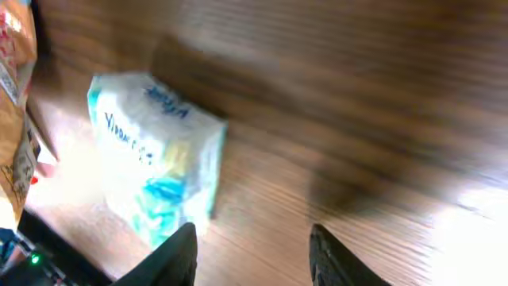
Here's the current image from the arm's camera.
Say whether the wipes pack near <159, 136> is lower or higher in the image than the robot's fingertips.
higher

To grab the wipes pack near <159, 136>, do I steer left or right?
left

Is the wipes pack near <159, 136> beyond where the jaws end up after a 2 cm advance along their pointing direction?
no

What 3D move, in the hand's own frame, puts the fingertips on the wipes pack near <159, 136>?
left by 3.1 cm; up by 3.7 cm; forward by 0.7 cm

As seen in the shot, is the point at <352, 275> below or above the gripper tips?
below

